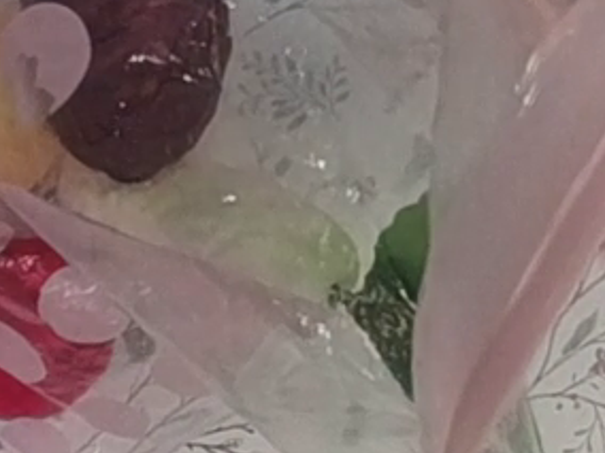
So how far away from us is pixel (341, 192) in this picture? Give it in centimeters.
30.1
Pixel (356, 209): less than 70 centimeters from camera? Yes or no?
yes
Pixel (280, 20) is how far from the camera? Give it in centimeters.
29.7
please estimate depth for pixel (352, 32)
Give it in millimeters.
301
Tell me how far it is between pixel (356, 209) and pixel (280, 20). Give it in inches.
3.4
